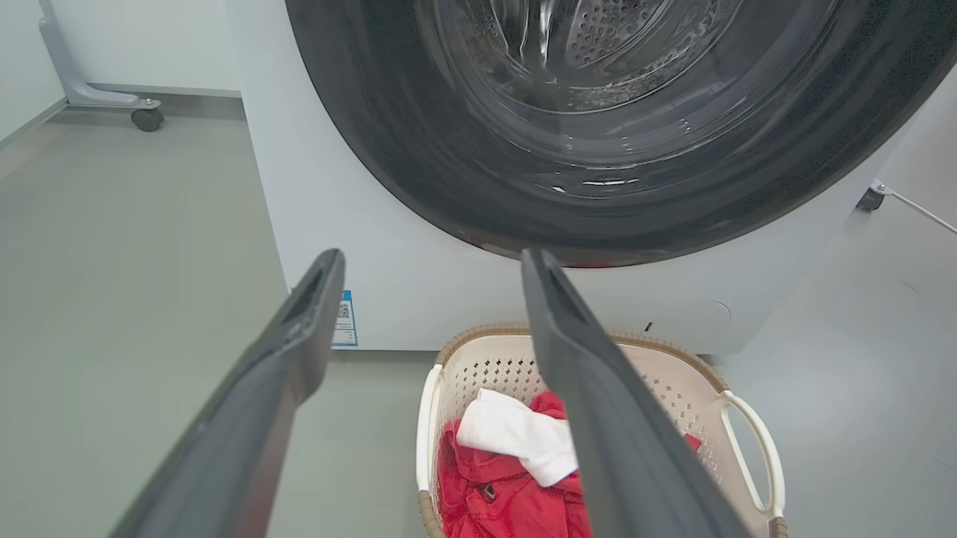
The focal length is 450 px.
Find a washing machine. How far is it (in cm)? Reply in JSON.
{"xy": [607, 79], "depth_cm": 41.3}
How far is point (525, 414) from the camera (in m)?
0.47
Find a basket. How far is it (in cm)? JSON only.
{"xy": [484, 358], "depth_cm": 51.1}
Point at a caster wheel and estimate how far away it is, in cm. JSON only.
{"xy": [148, 116], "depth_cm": 103.8}
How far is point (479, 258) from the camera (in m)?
0.50
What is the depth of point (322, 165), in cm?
42.1
